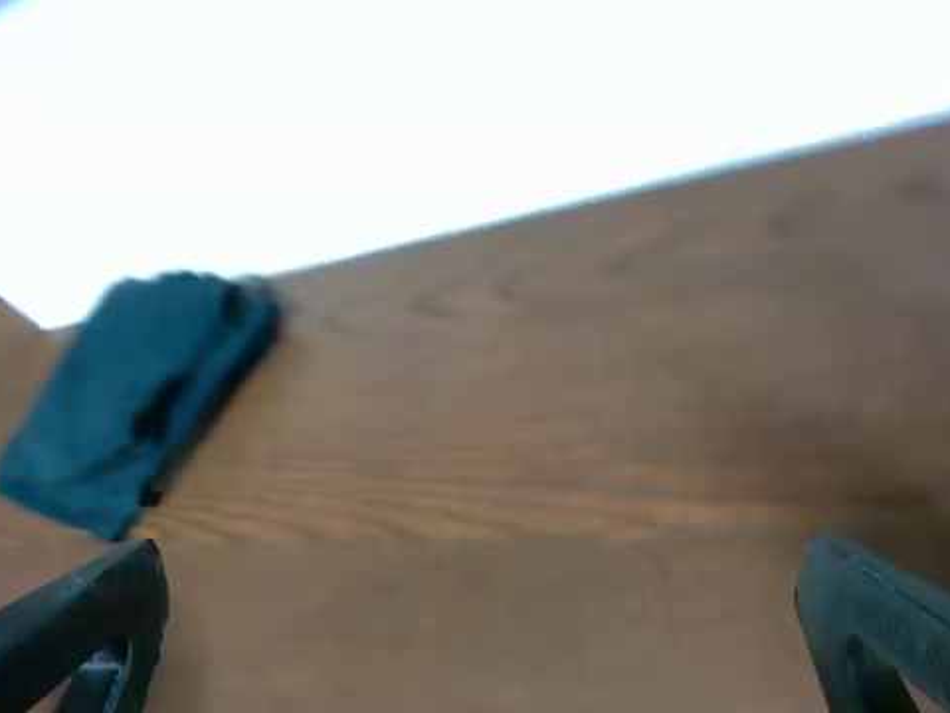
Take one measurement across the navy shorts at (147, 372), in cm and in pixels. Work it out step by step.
Physical span ≈ 30.5 cm
Edge pixels: (42, 514), (218, 278)
Span in the image = √((218 - 42)² + (514 - 278)²) = 294 px
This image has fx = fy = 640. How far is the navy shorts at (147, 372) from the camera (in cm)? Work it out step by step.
Depth = focal length × physical span / span in the image = 640 × 30.5 / 294 = 66.4 cm
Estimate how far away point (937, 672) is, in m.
0.064
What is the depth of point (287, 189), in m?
0.680
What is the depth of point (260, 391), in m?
0.657
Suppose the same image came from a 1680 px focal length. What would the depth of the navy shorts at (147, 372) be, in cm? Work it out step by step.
Depth = focal length × physical span / span in the image = 1680 × 30.5 / 294 = 174.3 cm
